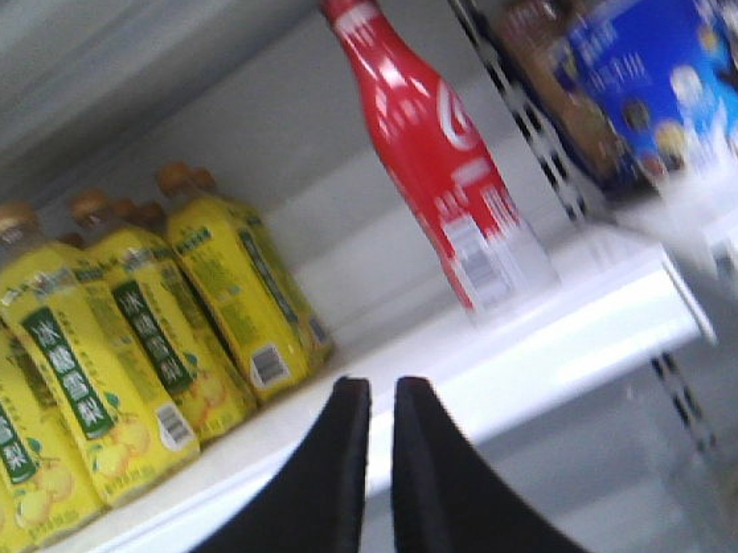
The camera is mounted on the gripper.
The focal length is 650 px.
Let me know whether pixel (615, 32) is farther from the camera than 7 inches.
Yes
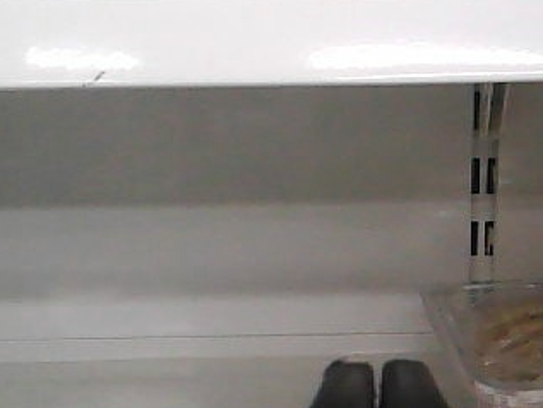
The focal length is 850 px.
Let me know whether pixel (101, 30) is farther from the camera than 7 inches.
Yes
